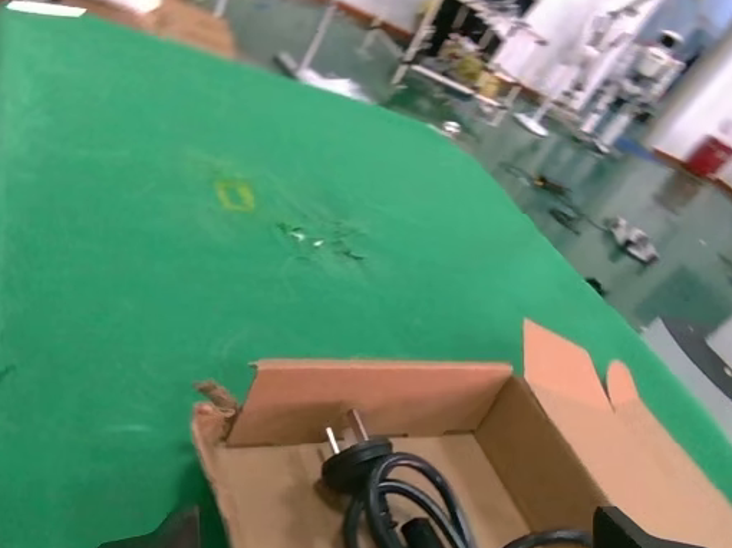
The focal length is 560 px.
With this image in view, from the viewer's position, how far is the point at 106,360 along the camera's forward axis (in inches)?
10.89

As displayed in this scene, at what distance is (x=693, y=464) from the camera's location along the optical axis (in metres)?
0.47

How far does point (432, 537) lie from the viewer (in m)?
0.26

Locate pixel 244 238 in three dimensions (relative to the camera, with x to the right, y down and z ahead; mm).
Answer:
(-90, -26, 417)

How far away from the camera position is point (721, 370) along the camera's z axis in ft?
6.70

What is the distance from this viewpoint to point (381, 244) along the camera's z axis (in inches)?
19.91

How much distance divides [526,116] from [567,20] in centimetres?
84.6

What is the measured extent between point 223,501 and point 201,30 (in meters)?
1.89

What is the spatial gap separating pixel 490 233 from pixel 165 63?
0.40 metres

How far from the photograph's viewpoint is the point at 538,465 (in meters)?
0.33

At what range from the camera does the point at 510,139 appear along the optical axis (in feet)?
14.49

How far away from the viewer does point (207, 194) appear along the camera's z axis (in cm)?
43.8

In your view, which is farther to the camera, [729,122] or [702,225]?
[729,122]

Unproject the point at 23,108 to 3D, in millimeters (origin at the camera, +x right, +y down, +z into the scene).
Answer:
(-243, -118, 393)

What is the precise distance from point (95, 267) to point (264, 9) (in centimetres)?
421.0

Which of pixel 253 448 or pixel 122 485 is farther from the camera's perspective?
pixel 253 448

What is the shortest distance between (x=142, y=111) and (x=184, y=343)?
269mm

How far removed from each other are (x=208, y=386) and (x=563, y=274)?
0.51 m

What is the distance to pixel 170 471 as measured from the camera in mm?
248

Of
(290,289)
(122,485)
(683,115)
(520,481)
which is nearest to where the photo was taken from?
(122,485)

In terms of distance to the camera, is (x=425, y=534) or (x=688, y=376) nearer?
(x=425, y=534)

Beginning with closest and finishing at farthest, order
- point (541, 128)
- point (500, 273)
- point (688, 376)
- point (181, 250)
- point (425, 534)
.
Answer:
point (425, 534)
point (181, 250)
point (500, 273)
point (688, 376)
point (541, 128)

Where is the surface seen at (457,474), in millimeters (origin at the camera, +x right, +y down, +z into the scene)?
(54, 119, 332)
